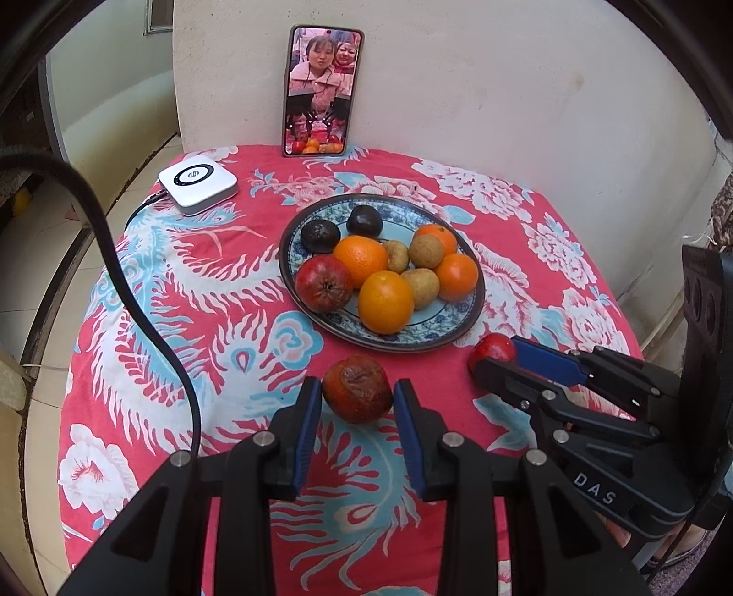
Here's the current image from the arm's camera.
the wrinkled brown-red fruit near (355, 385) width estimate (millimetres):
28
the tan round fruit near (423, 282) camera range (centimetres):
16.5
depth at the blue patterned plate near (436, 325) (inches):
6.9
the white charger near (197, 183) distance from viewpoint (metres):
0.209
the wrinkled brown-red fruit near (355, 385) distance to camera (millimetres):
113
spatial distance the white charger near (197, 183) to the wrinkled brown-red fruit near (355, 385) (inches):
9.0
